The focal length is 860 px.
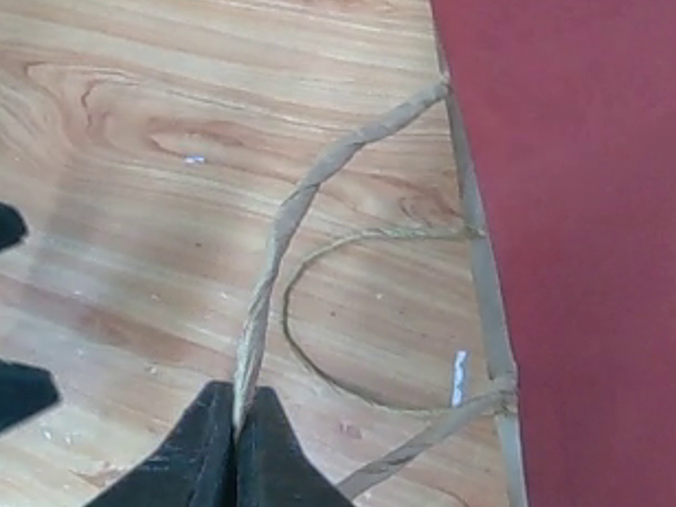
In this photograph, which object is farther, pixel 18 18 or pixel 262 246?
pixel 18 18

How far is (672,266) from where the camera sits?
0.183m

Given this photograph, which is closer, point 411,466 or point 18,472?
point 411,466

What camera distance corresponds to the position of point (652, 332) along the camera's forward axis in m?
0.182

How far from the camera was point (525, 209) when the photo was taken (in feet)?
0.614

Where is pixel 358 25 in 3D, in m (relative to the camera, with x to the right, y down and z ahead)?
(0.009, -0.102, 0.390)

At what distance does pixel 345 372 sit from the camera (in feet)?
1.163

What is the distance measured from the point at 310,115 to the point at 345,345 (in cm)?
10.5

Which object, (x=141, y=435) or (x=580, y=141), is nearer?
(x=580, y=141)

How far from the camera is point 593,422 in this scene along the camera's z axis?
0.182m

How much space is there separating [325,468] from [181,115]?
0.176 meters

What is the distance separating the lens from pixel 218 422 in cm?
11.9

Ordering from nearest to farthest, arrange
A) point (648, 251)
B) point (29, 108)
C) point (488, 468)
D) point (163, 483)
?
1. point (163, 483)
2. point (648, 251)
3. point (488, 468)
4. point (29, 108)

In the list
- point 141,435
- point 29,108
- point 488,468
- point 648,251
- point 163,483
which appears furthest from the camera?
point 29,108

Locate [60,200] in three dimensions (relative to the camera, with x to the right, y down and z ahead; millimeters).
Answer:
(-134, -25, 406)

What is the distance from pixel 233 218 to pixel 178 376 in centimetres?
7.4

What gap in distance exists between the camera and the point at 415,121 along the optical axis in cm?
37.3

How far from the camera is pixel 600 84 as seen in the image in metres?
0.192

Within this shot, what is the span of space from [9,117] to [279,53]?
14.4 cm

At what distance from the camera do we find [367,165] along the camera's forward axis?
1.224 feet

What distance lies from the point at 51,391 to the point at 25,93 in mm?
232

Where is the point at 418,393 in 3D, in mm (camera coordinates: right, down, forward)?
(32, 57, 345)

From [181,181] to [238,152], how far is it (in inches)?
1.18
